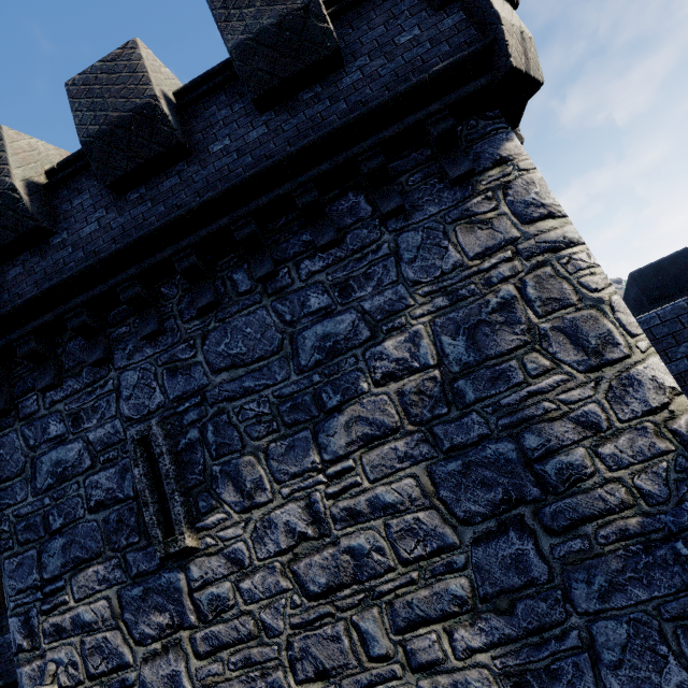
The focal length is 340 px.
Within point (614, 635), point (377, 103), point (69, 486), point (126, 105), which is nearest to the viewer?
point (614, 635)

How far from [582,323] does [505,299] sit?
0.89m

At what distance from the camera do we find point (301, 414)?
4.66 m

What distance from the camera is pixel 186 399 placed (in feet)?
16.6

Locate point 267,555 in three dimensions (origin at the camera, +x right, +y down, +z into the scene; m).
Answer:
(-1.00, 2.75, 4.47)

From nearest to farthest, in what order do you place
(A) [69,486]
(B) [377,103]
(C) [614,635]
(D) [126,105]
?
(C) [614,635] → (B) [377,103] → (D) [126,105] → (A) [69,486]

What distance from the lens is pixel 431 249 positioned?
15.2 ft

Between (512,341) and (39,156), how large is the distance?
801 cm

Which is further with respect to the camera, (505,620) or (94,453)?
(94,453)

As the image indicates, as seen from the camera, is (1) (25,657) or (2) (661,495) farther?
(1) (25,657)

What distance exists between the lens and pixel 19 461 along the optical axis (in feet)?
18.1

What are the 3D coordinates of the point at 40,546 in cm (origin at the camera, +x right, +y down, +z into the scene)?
(-460, 307, 521)

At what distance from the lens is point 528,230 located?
4.39 meters

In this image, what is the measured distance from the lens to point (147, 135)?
192 inches

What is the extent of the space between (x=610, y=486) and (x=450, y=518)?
1764 mm

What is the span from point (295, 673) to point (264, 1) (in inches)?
338

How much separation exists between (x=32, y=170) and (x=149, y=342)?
3.41m

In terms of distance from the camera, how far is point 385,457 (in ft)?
14.3

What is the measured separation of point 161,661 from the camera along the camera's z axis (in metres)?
4.55

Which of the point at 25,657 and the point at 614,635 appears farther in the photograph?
the point at 25,657

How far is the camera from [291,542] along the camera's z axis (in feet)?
14.5

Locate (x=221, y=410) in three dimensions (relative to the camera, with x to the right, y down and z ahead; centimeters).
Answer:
(-174, 95, 492)

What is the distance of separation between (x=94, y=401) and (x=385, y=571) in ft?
16.2
